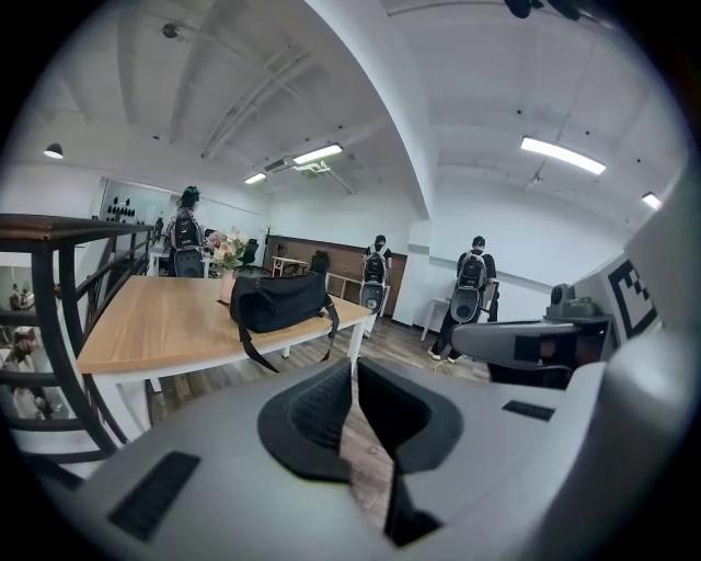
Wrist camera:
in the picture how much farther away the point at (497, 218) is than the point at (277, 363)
about 0.97m

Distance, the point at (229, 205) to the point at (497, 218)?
about 7.14m

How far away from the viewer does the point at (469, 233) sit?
about 2.57m

